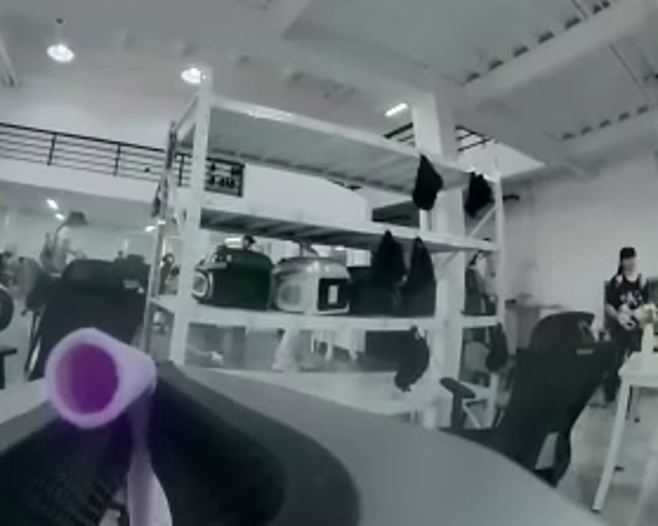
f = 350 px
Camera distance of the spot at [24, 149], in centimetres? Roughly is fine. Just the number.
462
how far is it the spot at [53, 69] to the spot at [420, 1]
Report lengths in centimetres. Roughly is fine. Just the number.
642
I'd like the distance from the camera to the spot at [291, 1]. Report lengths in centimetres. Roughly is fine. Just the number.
176
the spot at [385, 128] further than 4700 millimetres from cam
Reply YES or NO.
YES
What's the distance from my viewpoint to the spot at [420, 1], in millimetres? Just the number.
2069
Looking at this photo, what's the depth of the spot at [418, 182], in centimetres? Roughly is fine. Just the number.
192
